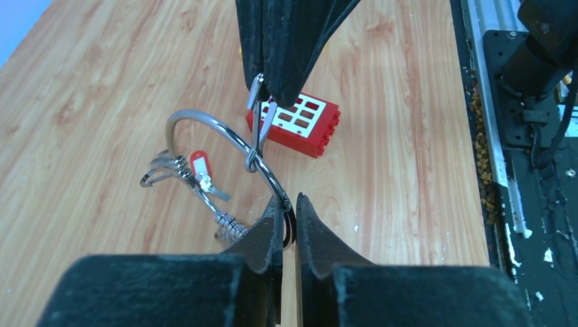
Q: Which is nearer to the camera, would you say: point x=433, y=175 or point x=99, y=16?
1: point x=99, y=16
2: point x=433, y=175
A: 2
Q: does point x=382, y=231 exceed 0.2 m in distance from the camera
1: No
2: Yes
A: 2
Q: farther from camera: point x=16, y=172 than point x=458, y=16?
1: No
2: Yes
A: 1
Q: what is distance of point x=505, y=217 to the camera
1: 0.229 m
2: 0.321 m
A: 2
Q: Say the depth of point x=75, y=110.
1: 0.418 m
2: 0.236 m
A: 1
